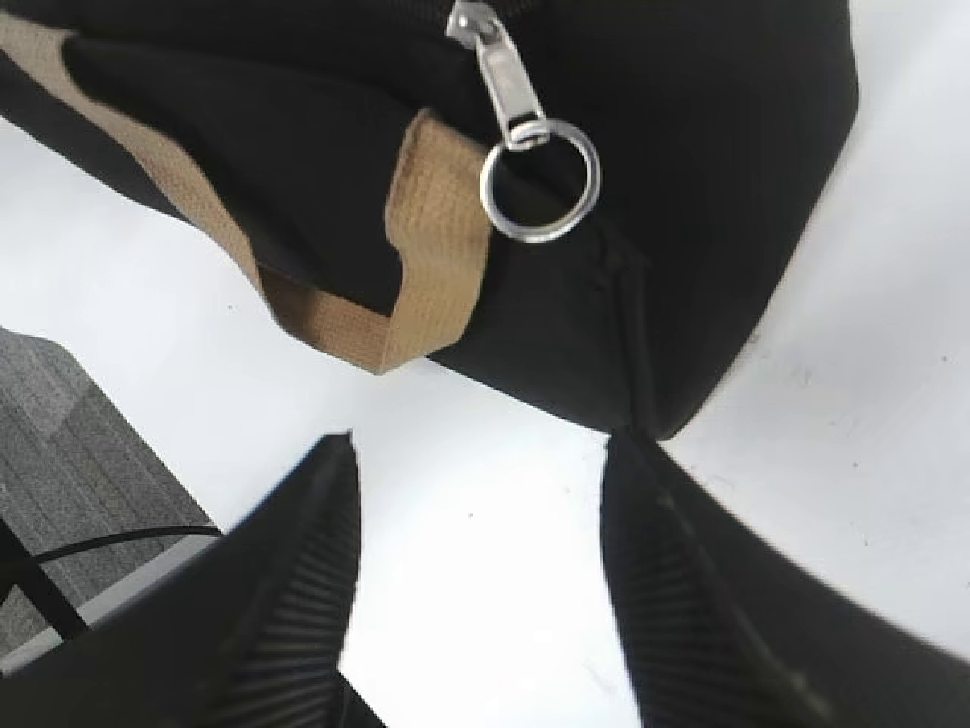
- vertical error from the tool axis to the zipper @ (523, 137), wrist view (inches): up: 1.8
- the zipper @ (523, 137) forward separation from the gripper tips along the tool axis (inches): 2.4
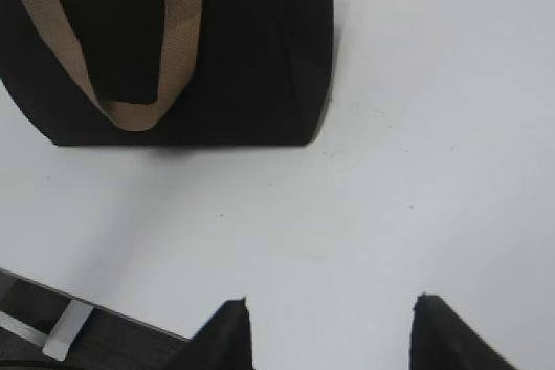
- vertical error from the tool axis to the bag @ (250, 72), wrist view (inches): up: 1.0
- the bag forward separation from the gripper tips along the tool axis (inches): 11.3
